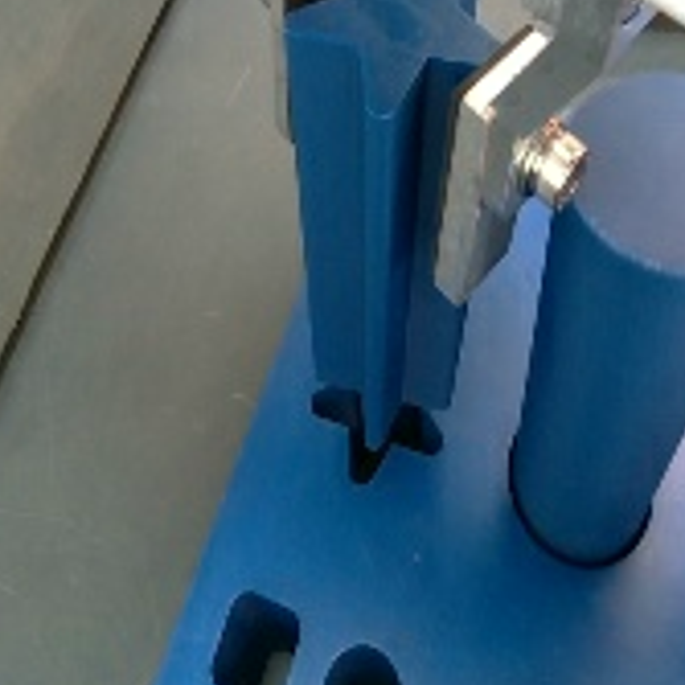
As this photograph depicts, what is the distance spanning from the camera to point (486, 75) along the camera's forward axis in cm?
10.3

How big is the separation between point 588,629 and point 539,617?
1.3cm

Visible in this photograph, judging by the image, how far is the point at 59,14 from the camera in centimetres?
36.4

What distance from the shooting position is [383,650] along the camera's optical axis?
186 mm

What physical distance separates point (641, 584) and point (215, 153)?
0.883ft

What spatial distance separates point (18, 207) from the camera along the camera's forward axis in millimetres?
328

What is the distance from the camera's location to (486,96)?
0.100 meters

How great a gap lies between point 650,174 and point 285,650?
0.178m

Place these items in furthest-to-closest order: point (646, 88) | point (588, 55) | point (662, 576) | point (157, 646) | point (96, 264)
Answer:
1. point (96, 264)
2. point (157, 646)
3. point (662, 576)
4. point (646, 88)
5. point (588, 55)

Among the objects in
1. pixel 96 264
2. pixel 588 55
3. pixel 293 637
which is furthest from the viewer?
pixel 96 264

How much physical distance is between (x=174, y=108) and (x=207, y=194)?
0.205ft

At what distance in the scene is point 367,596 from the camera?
193mm

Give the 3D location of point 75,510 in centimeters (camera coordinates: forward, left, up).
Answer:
(27.4, 11.3, -5.3)

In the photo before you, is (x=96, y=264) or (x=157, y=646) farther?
(x=96, y=264)

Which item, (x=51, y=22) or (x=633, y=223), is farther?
(x=51, y=22)

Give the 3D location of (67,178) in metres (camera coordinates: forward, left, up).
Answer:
(0.350, 0.151, 0.068)

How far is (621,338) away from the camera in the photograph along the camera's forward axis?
0.408ft

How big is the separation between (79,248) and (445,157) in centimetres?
27.0

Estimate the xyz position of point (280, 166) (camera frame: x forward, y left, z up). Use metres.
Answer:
(0.348, 0.033, 0.072)

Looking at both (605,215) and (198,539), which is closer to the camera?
(605,215)

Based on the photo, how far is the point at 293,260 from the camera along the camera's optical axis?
12.55 inches

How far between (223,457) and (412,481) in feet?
0.332

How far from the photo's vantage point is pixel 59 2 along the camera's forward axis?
1.199ft
